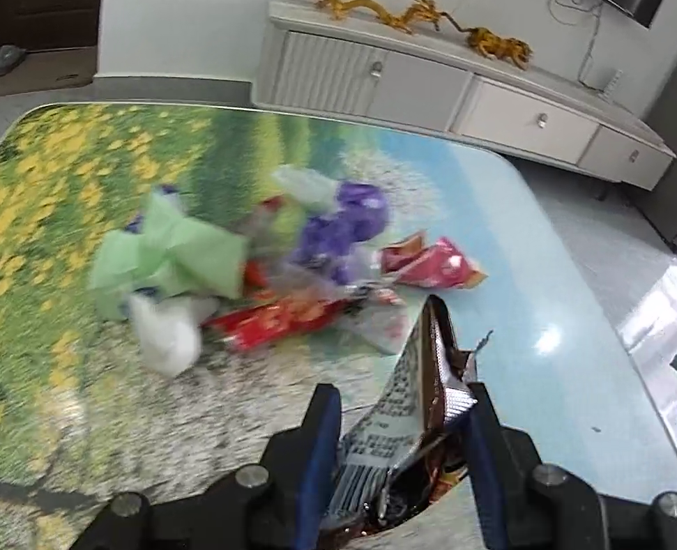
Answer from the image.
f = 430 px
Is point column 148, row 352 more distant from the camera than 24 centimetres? No.
